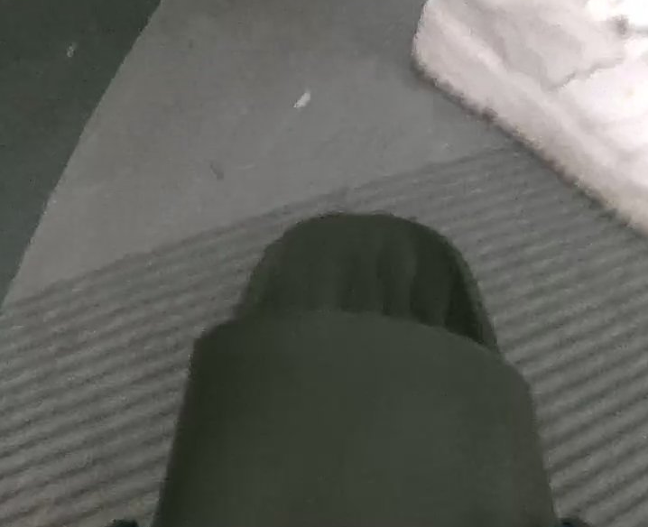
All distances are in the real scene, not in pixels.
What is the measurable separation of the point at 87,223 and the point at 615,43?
0.29 m

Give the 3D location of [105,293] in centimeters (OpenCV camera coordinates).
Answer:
(-10.2, 1.2, 29.9)

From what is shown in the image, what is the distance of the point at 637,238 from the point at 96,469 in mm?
284

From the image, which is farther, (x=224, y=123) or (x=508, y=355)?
(x=224, y=123)

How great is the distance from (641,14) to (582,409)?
0.21 metres

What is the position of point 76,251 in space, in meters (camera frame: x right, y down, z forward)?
(-0.123, -0.009, 0.318)

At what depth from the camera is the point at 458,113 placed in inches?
15.56

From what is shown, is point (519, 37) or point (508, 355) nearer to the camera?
point (508, 355)

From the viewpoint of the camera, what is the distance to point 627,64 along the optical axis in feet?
1.02

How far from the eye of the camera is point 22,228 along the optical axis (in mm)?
331

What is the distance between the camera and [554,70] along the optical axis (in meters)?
0.34

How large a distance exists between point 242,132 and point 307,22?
145mm

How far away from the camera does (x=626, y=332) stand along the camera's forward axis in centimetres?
28.2

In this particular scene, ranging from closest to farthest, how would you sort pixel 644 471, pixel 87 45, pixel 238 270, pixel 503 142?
1. pixel 644 471
2. pixel 238 270
3. pixel 503 142
4. pixel 87 45

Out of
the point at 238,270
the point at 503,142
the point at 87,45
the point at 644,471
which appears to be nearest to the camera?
the point at 644,471

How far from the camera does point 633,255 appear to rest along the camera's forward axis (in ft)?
1.04

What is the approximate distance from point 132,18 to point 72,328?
307mm

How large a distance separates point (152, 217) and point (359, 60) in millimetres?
188

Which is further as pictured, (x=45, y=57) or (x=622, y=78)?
(x=45, y=57)

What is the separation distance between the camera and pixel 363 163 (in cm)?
36.0

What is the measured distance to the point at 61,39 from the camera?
1.555 ft

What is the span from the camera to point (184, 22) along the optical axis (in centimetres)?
48.1

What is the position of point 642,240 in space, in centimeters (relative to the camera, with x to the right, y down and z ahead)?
(16.6, -1.7, 32.4)
